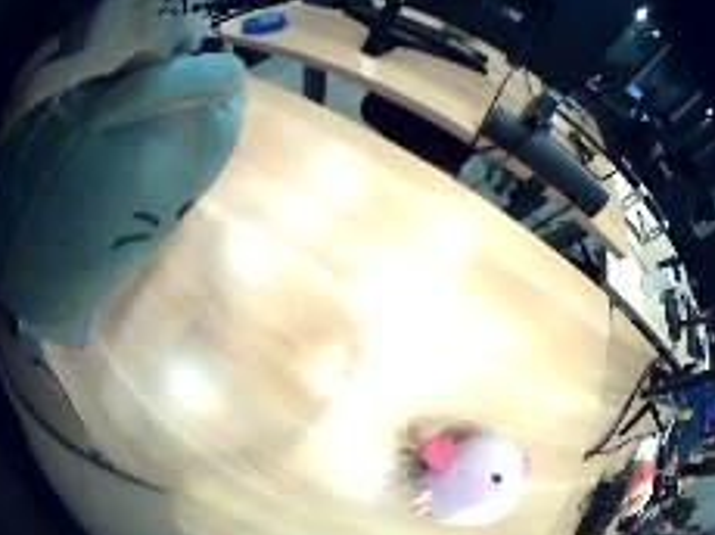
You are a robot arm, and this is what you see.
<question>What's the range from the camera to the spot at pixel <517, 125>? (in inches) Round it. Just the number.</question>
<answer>11</answer>
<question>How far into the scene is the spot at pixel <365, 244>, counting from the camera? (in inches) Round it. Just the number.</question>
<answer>13</answer>
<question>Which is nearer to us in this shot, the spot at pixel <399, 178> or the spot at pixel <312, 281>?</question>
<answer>spot at pixel <312, 281></answer>
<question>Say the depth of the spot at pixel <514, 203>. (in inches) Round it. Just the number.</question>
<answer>31</answer>
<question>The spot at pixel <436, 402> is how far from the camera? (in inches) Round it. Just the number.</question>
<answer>10</answer>
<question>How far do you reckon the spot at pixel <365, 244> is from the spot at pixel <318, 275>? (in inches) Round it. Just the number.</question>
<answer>3</answer>
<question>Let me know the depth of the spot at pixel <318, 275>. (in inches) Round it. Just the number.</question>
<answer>12</answer>
